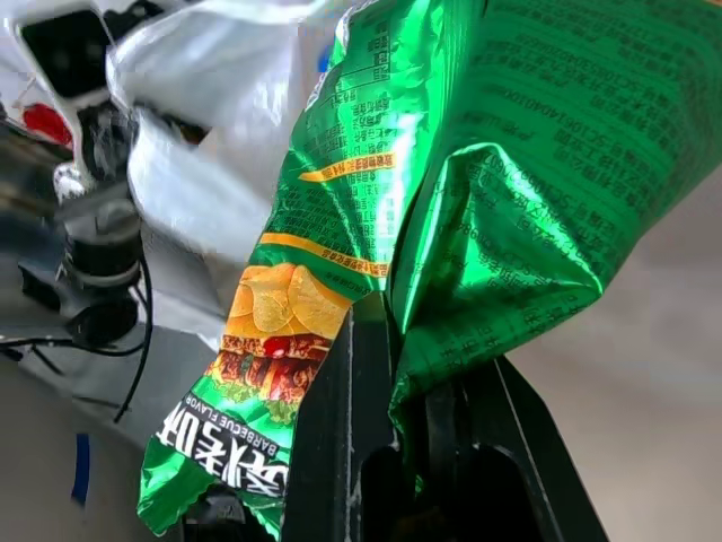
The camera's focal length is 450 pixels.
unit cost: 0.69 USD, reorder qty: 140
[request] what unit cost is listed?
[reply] 0.69 USD
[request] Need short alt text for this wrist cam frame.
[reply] A black gripper pinches a shiny green wrapper with food pictured on it.
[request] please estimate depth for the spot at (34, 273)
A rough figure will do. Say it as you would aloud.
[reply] thirty-seven centimetres
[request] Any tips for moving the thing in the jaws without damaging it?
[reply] Keep the grip light and move slowly so the thin wrapper doesn't tear.
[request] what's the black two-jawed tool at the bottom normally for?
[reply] gripping and picking up objects
